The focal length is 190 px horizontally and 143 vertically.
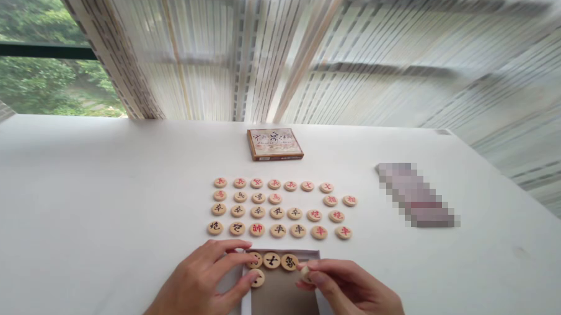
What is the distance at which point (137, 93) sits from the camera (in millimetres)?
385

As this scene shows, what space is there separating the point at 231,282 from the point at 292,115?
1.684 feet

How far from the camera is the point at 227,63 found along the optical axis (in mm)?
398

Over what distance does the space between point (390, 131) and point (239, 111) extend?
1.543ft

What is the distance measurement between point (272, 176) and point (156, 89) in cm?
40.0

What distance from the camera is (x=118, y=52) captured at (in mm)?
292

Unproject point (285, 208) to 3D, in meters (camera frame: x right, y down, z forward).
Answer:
(0.005, 0.121, 0.362)

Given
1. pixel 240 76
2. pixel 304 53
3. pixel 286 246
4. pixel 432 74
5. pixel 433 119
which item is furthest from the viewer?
pixel 433 119

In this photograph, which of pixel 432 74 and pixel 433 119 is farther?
pixel 433 119

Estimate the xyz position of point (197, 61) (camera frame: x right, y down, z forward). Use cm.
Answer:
(-18.3, -28.2, 38.9)

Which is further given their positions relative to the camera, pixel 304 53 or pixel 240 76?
pixel 240 76

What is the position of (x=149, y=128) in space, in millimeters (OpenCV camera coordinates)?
(-373, -111, 484)

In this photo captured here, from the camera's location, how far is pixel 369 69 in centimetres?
48.9

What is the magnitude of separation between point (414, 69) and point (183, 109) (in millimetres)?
581

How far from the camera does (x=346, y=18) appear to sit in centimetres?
36.2

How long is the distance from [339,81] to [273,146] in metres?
0.28

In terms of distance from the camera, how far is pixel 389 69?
50.3cm

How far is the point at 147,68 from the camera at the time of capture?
36.7cm

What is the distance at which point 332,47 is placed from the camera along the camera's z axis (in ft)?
1.37

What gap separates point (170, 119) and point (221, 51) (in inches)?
11.15

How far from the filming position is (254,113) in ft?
1.70

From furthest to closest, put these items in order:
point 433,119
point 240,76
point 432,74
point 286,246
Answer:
point 433,119 → point 432,74 → point 240,76 → point 286,246
